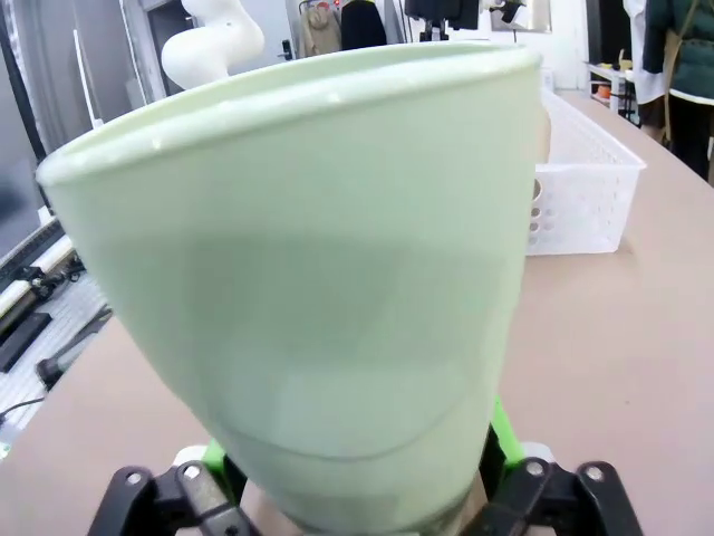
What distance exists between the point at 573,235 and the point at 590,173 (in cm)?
5.4

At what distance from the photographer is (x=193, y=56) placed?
624mm

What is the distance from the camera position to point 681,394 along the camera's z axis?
159mm

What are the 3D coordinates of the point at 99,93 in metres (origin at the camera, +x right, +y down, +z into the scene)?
(-2.100, -1.535, 2.543)

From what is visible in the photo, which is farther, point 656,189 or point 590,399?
point 656,189

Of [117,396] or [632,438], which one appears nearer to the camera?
[632,438]

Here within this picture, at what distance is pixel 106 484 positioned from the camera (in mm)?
172

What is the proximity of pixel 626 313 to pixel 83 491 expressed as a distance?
0.341 meters

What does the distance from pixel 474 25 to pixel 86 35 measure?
11.109 feet

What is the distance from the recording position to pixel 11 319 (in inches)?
23.45

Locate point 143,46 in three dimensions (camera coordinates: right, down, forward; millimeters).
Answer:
(-2182, -2390, 3182)

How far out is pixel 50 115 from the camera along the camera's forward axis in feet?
6.991

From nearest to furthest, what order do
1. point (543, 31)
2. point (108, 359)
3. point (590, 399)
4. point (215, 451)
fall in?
point (215, 451) → point (590, 399) → point (108, 359) → point (543, 31)

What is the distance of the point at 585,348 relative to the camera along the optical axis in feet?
0.661

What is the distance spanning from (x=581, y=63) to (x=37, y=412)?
421.0 centimetres

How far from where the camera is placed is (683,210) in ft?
0.989

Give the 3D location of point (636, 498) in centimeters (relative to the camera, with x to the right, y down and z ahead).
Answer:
(11.8, 9.2, 12.6)

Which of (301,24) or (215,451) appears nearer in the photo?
(215,451)

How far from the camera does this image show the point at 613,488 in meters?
0.076

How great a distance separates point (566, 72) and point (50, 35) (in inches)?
171.32

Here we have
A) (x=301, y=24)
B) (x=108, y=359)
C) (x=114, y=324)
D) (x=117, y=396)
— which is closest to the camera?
(x=117, y=396)

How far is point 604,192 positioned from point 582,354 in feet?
0.369

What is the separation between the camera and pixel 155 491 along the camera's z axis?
0.087 metres
